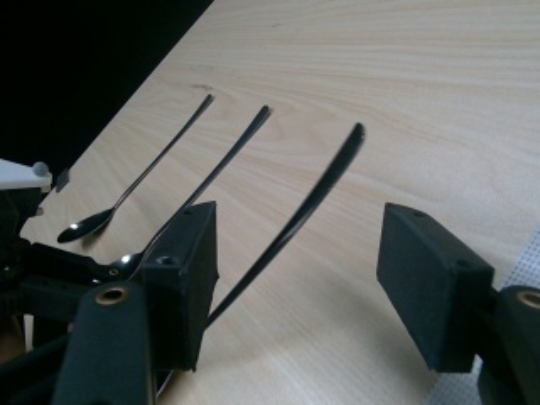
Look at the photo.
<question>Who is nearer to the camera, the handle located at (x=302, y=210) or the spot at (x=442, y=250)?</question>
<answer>The spot at (x=442, y=250) is nearer.</answer>
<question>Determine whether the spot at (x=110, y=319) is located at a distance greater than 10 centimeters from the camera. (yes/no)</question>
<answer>No.</answer>
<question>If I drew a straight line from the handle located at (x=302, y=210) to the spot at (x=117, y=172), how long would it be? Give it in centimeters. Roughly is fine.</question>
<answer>Just about 25 centimeters.</answer>
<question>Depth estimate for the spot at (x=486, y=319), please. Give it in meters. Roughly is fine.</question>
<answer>It's 0.07 meters away.</answer>
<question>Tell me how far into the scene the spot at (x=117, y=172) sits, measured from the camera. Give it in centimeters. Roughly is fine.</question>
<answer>Around 37 centimeters.</answer>
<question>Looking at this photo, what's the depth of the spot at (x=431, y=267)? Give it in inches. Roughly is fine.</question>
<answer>3 inches, roughly.</answer>
